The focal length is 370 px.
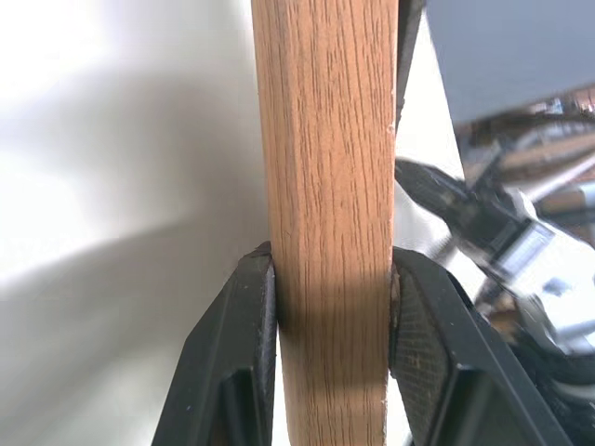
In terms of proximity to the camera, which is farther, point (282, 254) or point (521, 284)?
point (521, 284)

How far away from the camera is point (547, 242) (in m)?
0.200

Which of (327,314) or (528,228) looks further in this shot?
(528,228)

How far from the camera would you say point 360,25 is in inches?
2.69

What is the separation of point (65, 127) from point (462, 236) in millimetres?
207

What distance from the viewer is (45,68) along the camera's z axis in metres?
0.110

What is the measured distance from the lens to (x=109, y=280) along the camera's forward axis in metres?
0.114

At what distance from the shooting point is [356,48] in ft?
0.226

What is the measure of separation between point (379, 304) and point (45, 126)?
10.6 centimetres

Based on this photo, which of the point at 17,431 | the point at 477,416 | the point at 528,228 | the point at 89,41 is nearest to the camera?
the point at 477,416

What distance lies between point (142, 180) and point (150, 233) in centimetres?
1.9

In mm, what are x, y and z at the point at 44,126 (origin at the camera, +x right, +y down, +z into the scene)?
(-74, -28, 107)

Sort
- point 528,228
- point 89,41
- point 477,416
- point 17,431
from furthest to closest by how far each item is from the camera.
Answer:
point 528,228
point 89,41
point 17,431
point 477,416

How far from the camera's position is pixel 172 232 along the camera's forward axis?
136 mm

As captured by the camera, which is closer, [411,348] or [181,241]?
[411,348]

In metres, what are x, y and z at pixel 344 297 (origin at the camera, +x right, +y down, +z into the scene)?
(0.010, 0.015, 0.076)

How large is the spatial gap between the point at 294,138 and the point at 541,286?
0.199 metres

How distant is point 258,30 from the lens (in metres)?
0.075

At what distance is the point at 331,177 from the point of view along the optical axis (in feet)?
0.241

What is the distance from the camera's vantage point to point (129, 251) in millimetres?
121

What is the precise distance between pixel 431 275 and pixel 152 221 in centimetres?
9.7

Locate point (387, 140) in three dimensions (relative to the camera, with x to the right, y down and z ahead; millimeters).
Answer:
(17, -16, 72)
